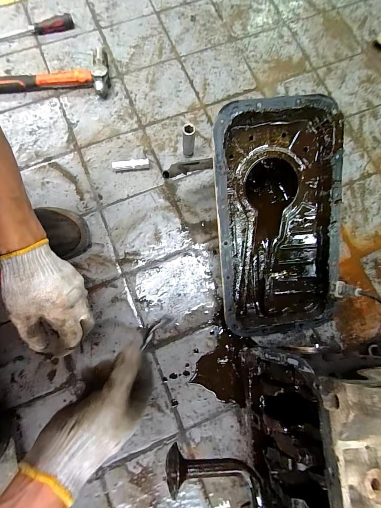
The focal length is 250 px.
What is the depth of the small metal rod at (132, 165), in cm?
53.7
